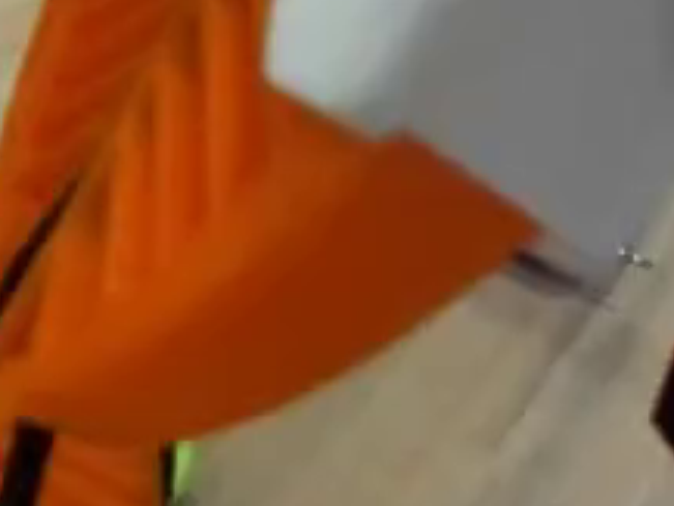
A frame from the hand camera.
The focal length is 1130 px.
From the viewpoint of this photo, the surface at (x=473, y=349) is 49.1 cm away.
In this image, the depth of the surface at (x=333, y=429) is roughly 42.3 cm.
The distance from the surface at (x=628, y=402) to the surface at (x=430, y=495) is 12.2 cm.
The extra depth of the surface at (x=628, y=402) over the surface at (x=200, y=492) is 11.7 cm.
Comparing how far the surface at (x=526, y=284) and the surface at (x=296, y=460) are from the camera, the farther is the surface at (x=526, y=284).
